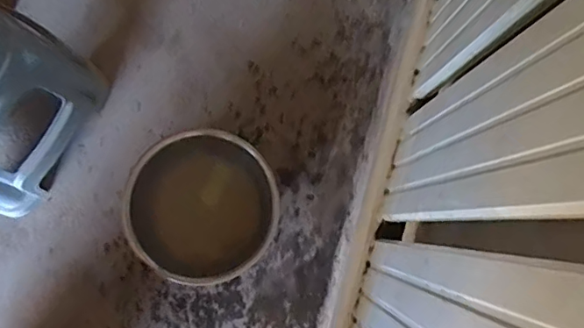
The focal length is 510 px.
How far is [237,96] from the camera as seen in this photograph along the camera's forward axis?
3.525 feet

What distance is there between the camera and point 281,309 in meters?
1.02

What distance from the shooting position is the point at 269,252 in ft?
3.41

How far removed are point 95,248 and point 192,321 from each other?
0.24 metres

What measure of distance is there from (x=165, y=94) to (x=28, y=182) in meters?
0.31

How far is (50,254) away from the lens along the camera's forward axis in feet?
3.35

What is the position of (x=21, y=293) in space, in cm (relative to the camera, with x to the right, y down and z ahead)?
(-53.0, 25.3, 100.7)

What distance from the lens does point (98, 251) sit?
1028 millimetres

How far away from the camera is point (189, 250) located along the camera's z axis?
3.443 feet

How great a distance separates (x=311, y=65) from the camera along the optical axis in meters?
1.10

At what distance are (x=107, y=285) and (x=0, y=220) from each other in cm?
25.2

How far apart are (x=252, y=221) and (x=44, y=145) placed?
16.48 inches

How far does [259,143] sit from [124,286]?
39.3 cm

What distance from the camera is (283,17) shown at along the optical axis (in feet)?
3.66

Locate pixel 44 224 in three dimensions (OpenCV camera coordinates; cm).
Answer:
(-49.7, 12.0, 103.1)

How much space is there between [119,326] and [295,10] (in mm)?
748

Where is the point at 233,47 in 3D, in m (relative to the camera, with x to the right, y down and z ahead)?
(-0.124, -0.247, 1.093)

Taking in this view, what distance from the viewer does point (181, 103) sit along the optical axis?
107.4 cm
